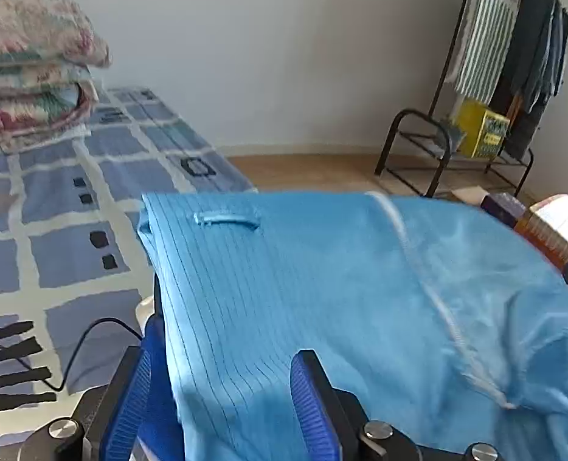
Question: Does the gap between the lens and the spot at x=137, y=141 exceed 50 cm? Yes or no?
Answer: Yes

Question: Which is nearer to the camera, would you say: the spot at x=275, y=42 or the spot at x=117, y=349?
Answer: spot at x=117, y=349

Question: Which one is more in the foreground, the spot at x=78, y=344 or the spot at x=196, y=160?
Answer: spot at x=78, y=344

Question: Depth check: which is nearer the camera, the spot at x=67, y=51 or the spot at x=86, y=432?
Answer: spot at x=86, y=432

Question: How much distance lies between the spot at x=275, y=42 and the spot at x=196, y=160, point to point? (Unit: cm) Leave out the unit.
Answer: 84.9

